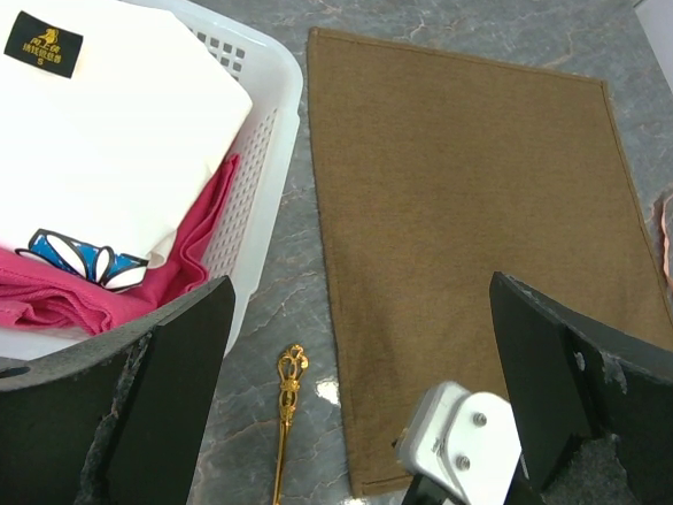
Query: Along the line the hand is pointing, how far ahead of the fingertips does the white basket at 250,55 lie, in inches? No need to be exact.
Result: 10
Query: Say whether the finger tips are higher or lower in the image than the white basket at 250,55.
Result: Lower.
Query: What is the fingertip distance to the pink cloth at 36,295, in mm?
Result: 221
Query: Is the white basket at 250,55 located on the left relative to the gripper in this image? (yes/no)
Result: Yes.
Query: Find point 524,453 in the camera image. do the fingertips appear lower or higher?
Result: Higher.
